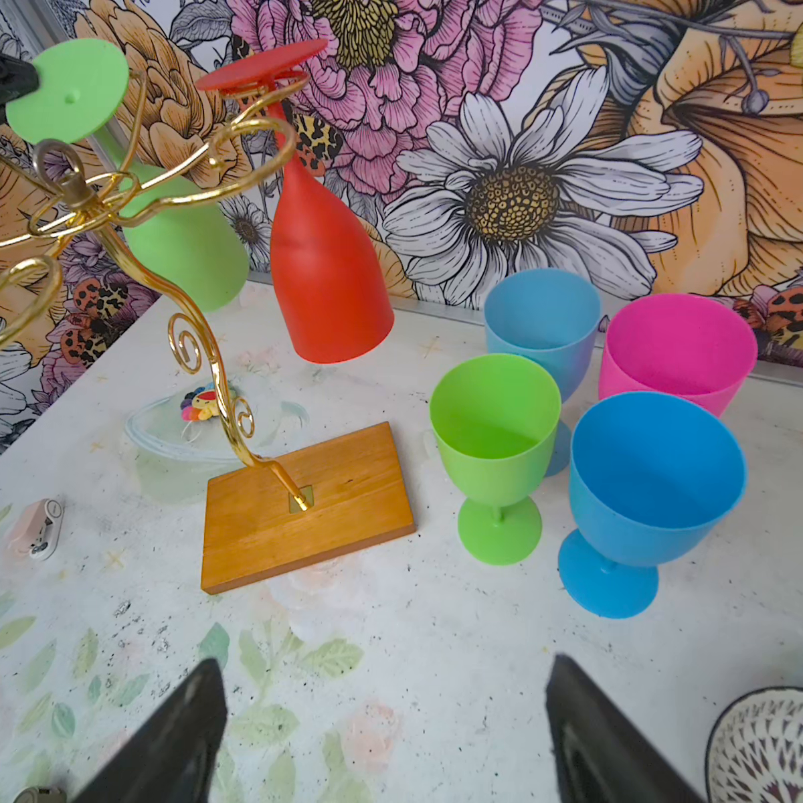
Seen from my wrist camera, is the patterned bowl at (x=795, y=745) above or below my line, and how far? 196mm down relative to the gripper axis.
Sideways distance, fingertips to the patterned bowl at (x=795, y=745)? Around 253mm right.
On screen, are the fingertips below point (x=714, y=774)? No.
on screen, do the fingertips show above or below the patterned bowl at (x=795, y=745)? In the image, the fingertips are above the patterned bowl at (x=795, y=745).
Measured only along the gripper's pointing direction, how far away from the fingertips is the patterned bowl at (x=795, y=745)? I'd say 97mm.
